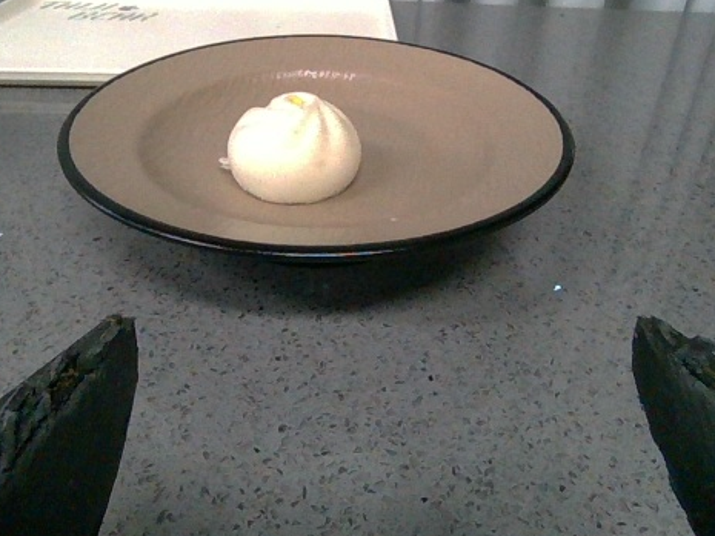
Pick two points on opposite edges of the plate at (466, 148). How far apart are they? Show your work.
Real span ~ 21.1 cm
Edge pixels: (59, 148), (572, 148)
Span in the image = 572 - 59 = 513 px
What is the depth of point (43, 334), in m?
0.228
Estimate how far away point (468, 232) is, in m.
0.204
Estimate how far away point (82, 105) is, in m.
0.283
